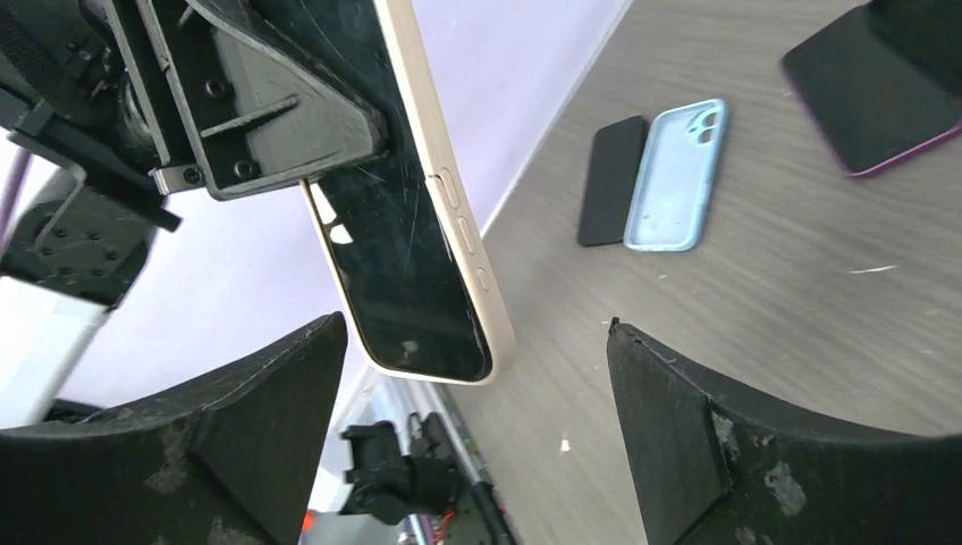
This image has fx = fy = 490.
length (the black phone at (619,139)): 0.151 m.
the cream phone case/the black phone at (619,139) farther from lens: The black phone.
measured distance the cream phone case at (412,82) to the black phone at (619,139): 0.464 m.
